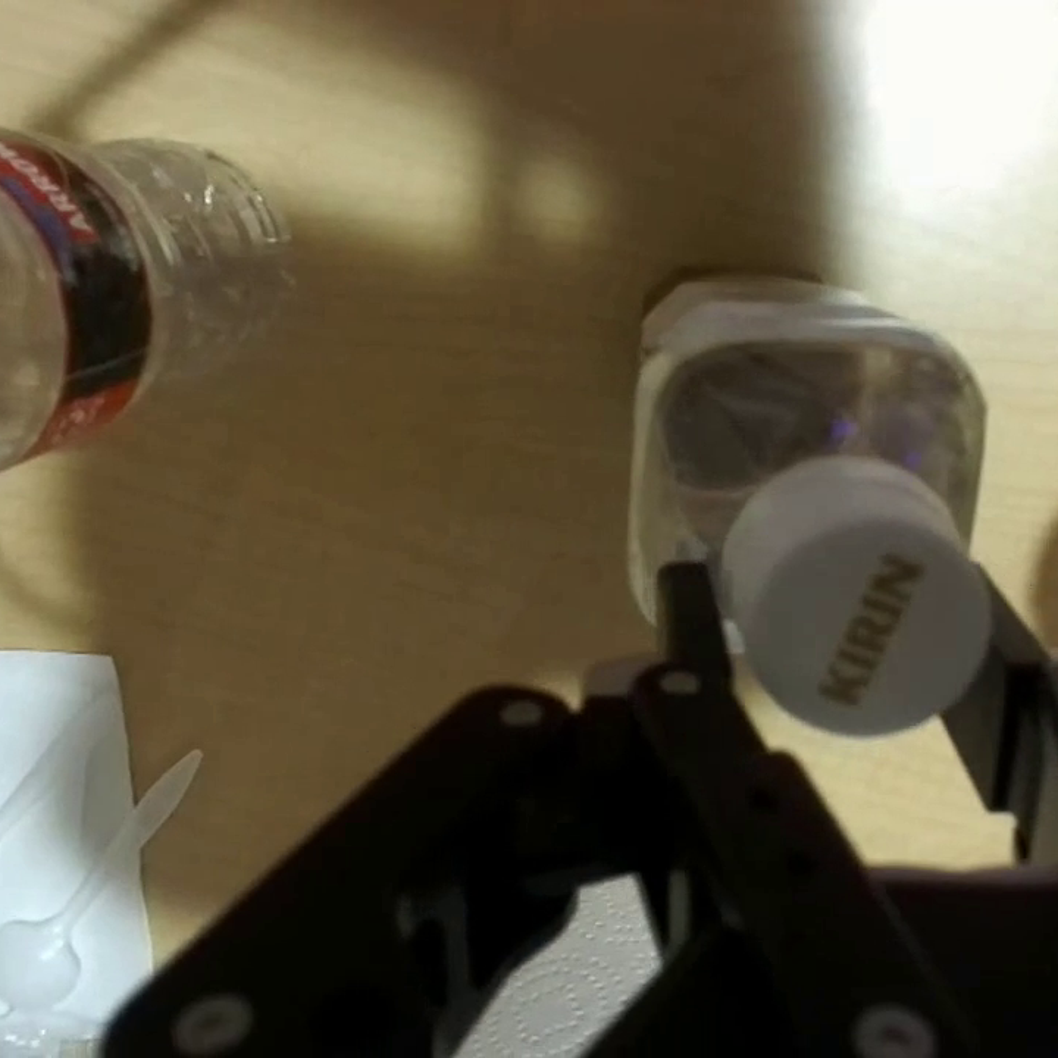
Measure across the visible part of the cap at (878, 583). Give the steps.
Actual size ~ 3.1 cm
Edge pixels: (745, 651), (960, 542)
Size in pixels = sqrt((960 - 745)**2 + (651 - 542)**2) = 241 px
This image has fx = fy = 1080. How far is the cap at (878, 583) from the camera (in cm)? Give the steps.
Distance from the camera = focal length * actual size / size in pixels = 1080 * 3.1 / 241 = 13.9 cm
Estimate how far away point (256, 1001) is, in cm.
8.1
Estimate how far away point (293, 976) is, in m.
0.083
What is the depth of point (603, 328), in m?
0.332
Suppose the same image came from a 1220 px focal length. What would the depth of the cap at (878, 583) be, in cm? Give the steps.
Distance from the camera = focal length * actual size / size in pixels = 1220 * 3.1 / 241 = 15.7 cm
